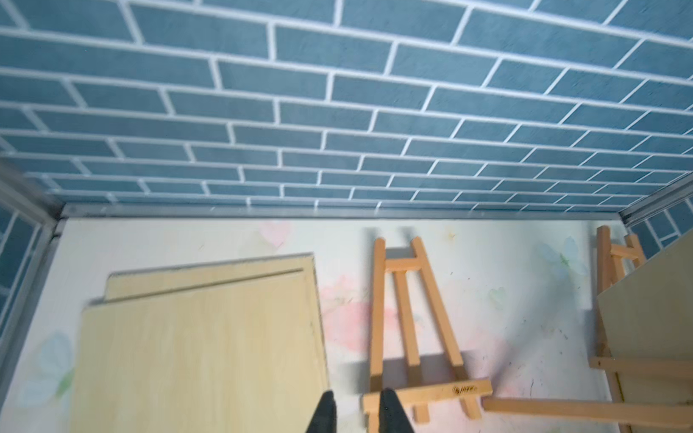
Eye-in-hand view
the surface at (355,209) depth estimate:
22.0 in.
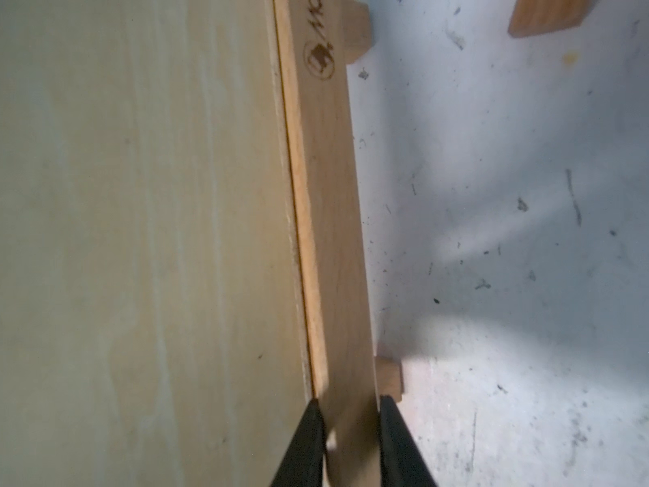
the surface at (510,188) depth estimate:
4.0 in.
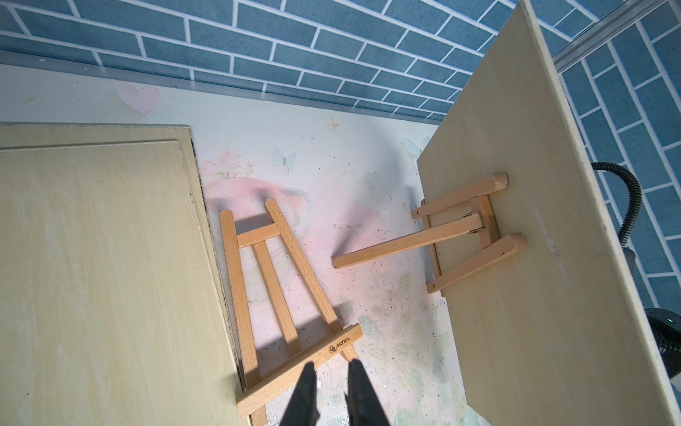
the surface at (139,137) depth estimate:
13.7 in.
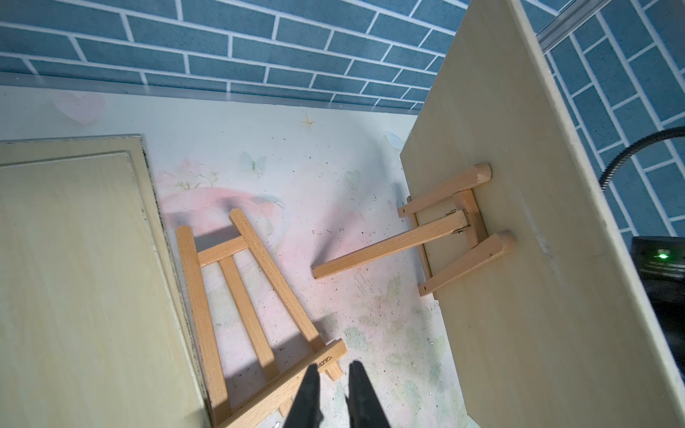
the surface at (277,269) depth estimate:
13.9 in.
